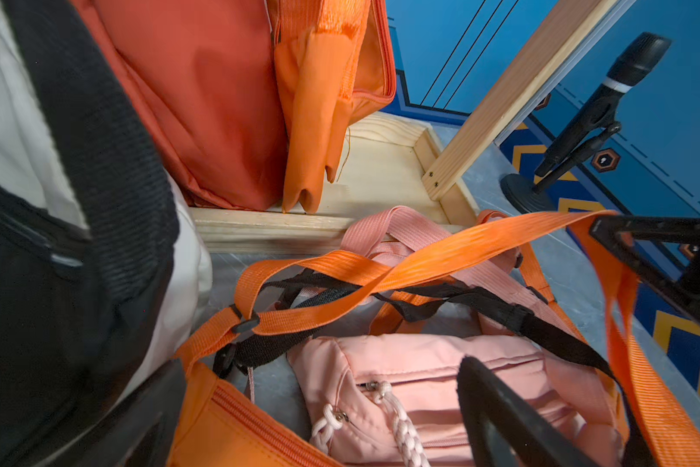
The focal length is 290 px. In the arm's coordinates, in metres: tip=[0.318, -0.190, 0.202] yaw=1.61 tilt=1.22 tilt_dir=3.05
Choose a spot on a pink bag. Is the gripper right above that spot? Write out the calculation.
Pink bag: pixel (376, 382)
Where the gripper would land: (259, 425)
Error right in the image ≈ 0.086 m
Error up in the image ≈ 0.029 m
Image right, in the arm's axes = (cos(yaw), sin(yaw)) = (cos(1.61), sin(1.61)) = (-0.039, 0.999)
Image up, in the arm's axes = (-sin(yaw), cos(yaw)) = (-0.999, -0.039)
Move = error right × image right + error up × image up = 0.086 × (-0.039, 0.999) + 0.029 × (-0.999, -0.039) = (-0.032, 0.085) m
Goal = tip + move = (0.318, -0.190) + (-0.032, 0.085) = (0.286, -0.105) m
Length of the move = √((-0.032)² + 0.085²) = 0.091 m
Lined up (within 0.02 m)? 0.091 ≥ 0.02, so no
